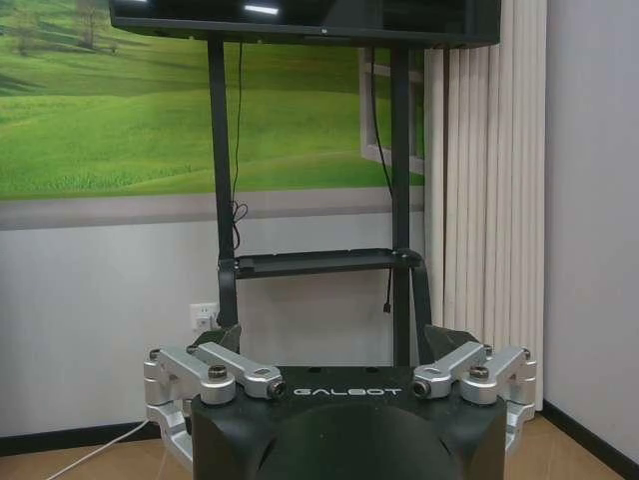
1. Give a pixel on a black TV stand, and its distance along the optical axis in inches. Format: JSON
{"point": [311, 262], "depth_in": 40.3}
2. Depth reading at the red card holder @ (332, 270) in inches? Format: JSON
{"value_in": null}
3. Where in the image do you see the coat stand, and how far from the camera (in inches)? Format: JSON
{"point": null, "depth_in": null}
